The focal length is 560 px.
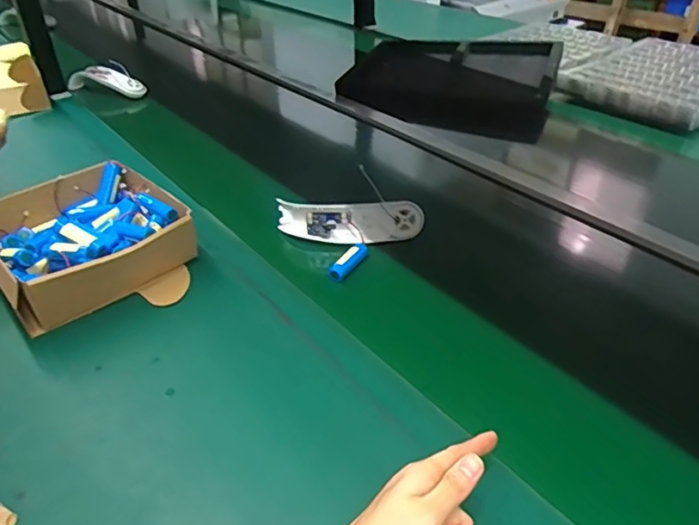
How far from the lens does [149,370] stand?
1.876ft

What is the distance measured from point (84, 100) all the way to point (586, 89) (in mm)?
1405

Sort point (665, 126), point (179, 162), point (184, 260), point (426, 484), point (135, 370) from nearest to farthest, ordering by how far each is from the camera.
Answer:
point (426, 484)
point (135, 370)
point (184, 260)
point (665, 126)
point (179, 162)

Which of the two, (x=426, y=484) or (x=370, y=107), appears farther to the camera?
(x=370, y=107)

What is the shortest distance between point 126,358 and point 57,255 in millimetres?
188

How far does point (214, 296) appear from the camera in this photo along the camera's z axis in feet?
2.148

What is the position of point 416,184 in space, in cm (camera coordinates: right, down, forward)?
(32.3, -37.5, 268.5)

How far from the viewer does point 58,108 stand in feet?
4.892

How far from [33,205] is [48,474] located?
47.5cm

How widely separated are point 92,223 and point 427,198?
7.085 feet

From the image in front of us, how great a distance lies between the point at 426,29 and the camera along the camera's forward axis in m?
2.040

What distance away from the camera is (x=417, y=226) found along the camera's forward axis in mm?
750

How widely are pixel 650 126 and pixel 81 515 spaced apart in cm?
110.9

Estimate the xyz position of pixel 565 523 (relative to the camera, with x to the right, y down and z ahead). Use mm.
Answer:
(165, 200, 427)

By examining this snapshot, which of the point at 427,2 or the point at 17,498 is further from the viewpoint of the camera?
the point at 427,2

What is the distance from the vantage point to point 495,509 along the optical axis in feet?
1.407

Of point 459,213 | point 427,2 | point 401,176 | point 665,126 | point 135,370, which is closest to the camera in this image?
point 135,370

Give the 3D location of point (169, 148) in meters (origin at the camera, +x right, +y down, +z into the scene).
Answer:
(-0.530, -0.336, 1.645)

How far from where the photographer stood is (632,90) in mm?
1068

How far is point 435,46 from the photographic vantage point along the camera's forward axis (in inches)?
52.25

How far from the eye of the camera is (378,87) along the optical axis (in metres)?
1.296

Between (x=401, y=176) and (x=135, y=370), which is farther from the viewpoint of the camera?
(x=401, y=176)

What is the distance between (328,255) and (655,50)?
3.366 feet
